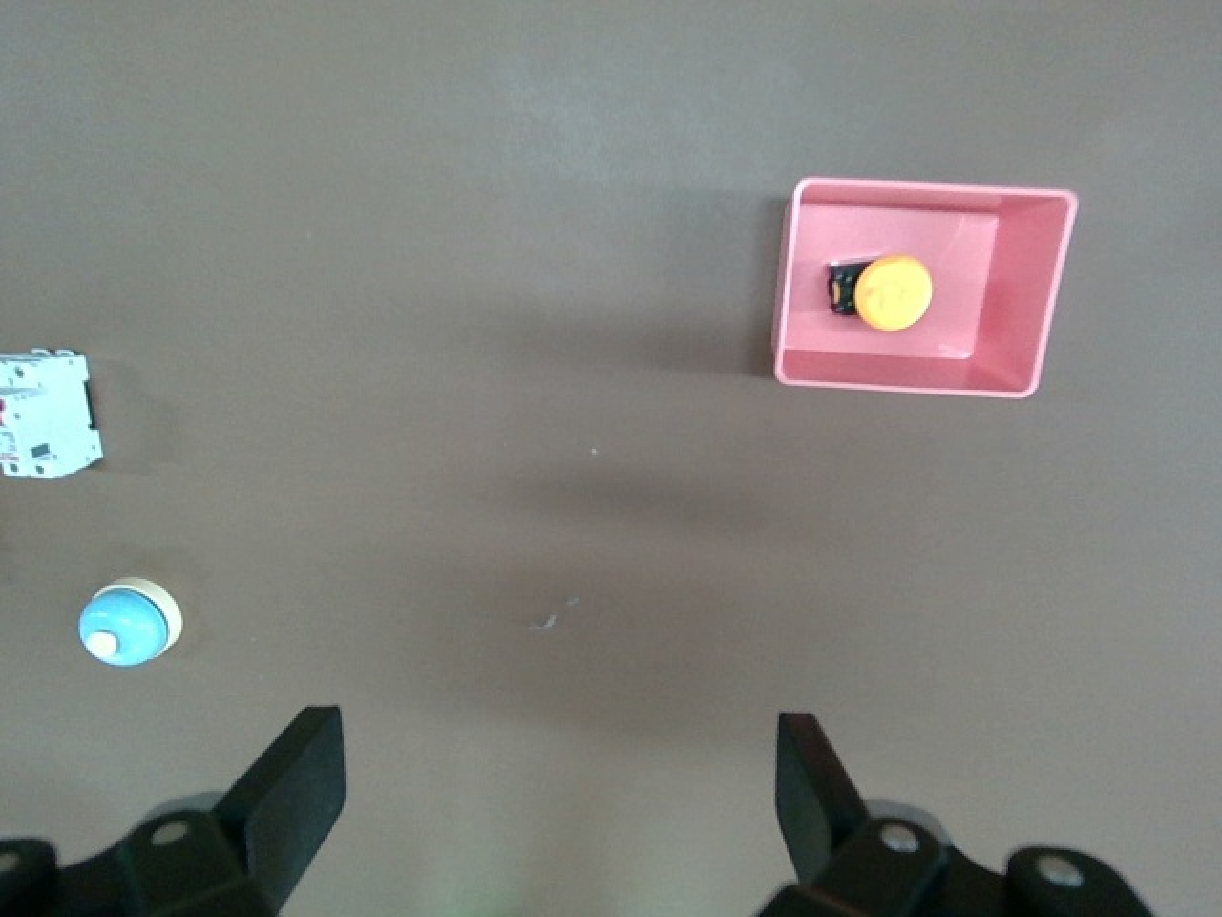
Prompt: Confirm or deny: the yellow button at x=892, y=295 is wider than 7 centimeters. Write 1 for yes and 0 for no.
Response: 0

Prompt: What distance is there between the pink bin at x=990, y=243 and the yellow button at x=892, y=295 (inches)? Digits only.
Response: 4.6

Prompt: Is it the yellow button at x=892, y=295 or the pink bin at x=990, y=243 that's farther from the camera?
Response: pink bin

